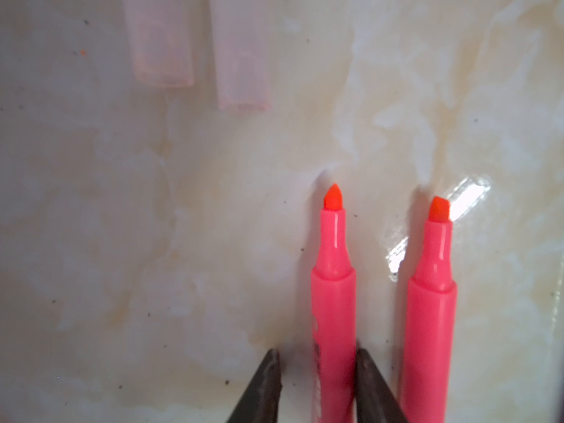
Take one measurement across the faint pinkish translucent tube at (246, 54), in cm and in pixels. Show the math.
Actual size ≈ 1.6 cm
Opposite edges: (214, 56), (266, 54)
Size in the image = sqrt((266 - 214)^2 + (56 - 54)^2) = 52 px
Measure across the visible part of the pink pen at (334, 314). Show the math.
Actual size ≈ 1.4 cm
Opposite edges: (312, 314), (355, 314)
Size in the image = 355 - 312 = 43 px
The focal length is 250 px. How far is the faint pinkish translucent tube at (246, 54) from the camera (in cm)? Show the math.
Depth = focal length * actual size / size in the image = 250 * 1.6 / 52 = 7.7 cm
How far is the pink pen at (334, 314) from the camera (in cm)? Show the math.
Depth = focal length * actual size / size in the image = 250 * 1.4 / 43 = 8.1 cm
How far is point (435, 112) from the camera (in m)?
0.077
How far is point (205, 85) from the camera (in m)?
0.078
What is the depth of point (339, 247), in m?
0.080
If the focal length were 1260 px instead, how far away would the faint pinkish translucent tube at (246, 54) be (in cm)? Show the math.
Depth = focal length * actual size / size in the image = 1260 * 1.6 / 52 = 38.8 cm
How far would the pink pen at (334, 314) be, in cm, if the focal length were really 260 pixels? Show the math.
Depth = focal length * actual size / size in the image = 260 * 1.4 / 43 = 8.5 cm
